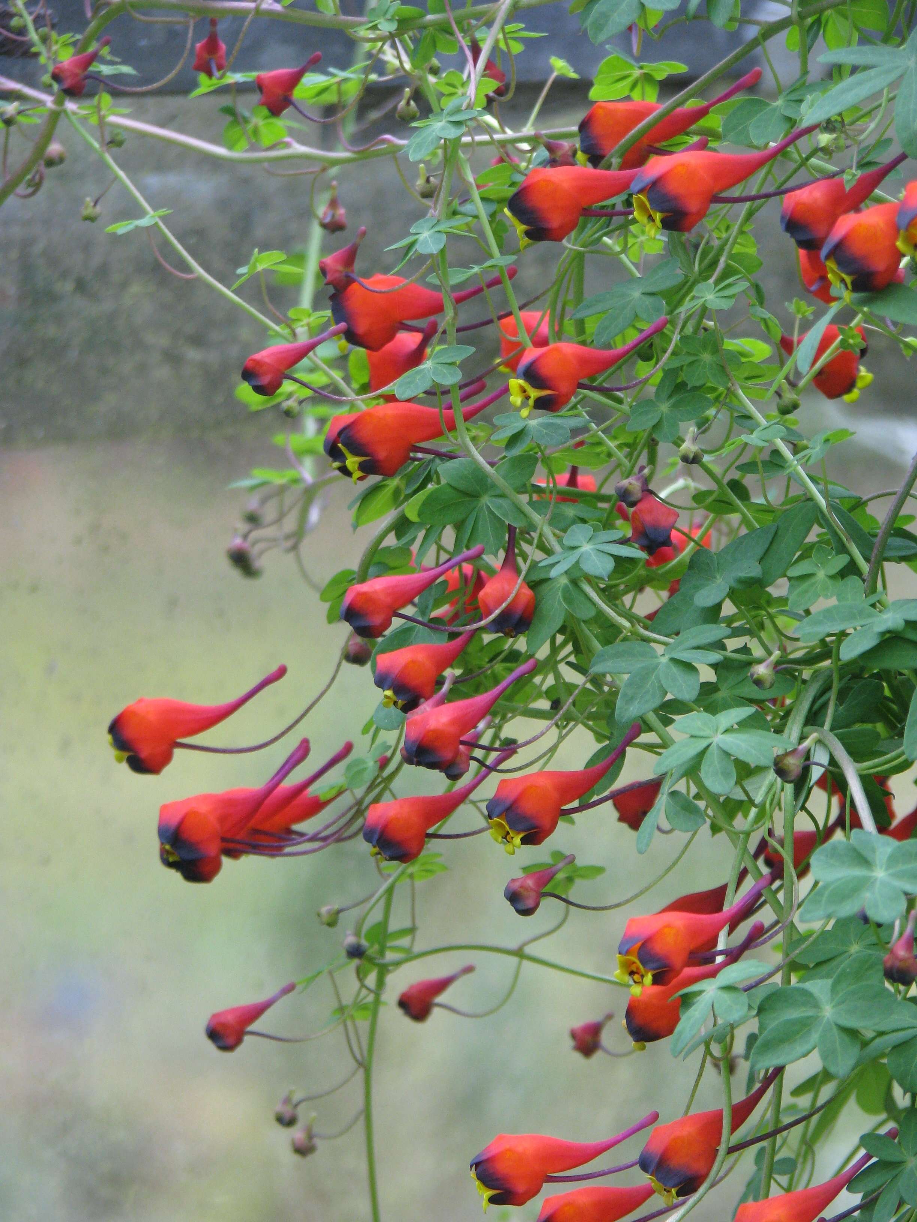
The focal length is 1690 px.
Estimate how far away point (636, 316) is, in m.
0.240
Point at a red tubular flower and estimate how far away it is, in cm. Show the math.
Position in the image: (383, 298)
Opposite edges: (332, 296), (510, 279)
Span in pixels = √((510 − 332)² + (296 − 279)²) = 179 px
Actual span ≈ 2.6 cm
Distance from the camera = focal length × actual span / span in pixels = 1690 × 2.6 / 179 = 24.5 cm
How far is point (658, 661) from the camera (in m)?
0.230
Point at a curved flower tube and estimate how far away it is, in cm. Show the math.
Position in the image: (636, 114)
Opposite edges: (580, 144), (759, 79)
Span in pixels = √((759 − 580)² + (144 − 79)²) = 190 px
Actual span ≈ 2.6 cm
Distance from the camera = focal length × actual span / span in pixels = 1690 × 2.6 / 190 = 23.1 cm
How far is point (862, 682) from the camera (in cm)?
24.0
